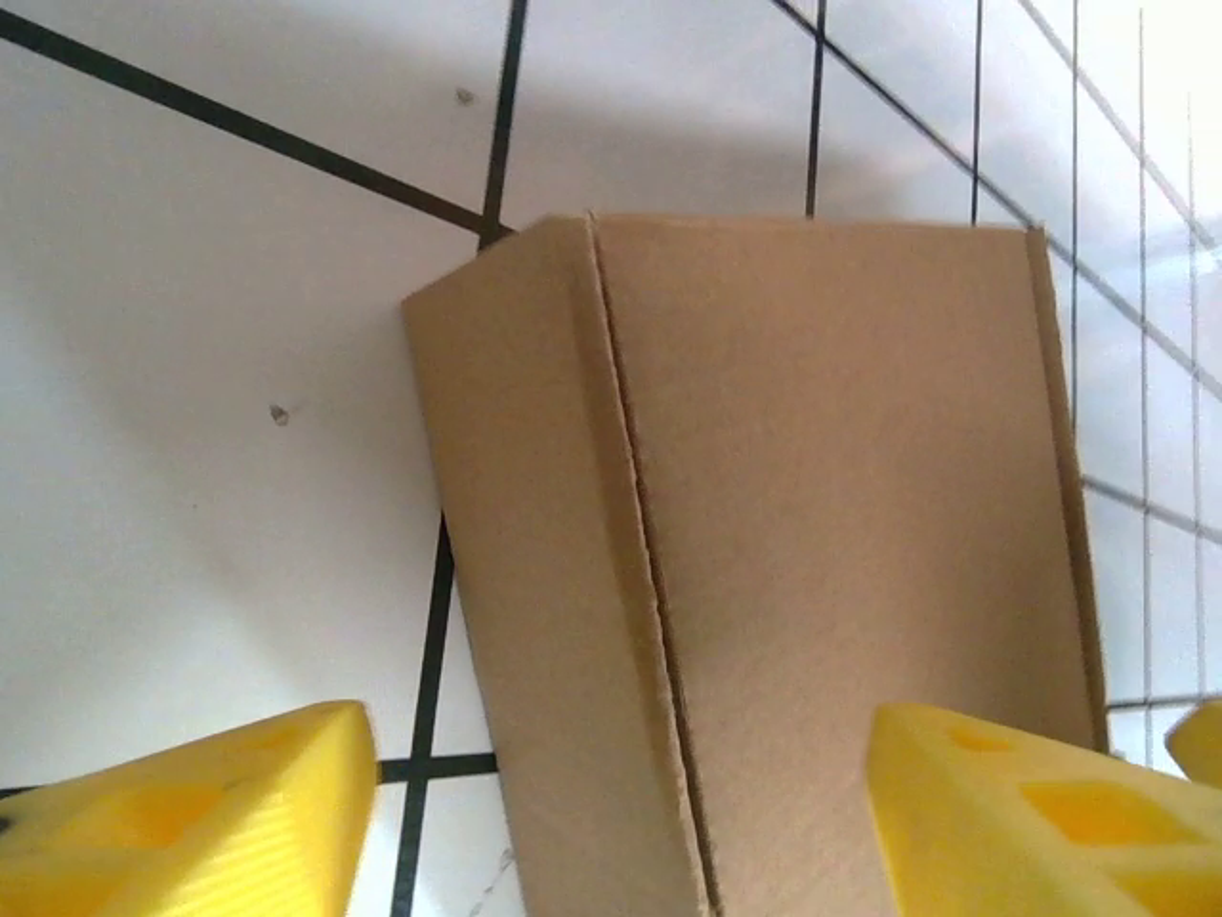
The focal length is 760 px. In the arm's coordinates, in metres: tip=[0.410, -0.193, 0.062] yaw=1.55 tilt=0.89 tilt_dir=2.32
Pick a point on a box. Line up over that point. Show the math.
Box: at (841, 497)
Spot straight below the gripper: (421, 681)
Error right in the image ≈ 0.051 m
Error up in the image ≈ 0.032 m
Image right, in the arm's axes = (cos(yaw), sin(yaw)) = (cos(1.55), sin(1.55)) = (0.021, 1.000)
Image up, in the arm's axes = (-sin(yaw), cos(yaw)) = (-1.000, 0.021)
Move = error right · image right + error up · image up = 0.051 · (0.021, 1.000) + 0.032 · (-1.000, 0.021) = (-0.031, 0.052) m
New position = tip + move = (0.410, -0.193) + (-0.031, 0.052) = (0.379, -0.141) m
Distance to move = √((-0.031)² + 0.052²) = 0.061 m
Lined up before the move (within 0.02 m)? 0.061 ≥ 0.02, so no
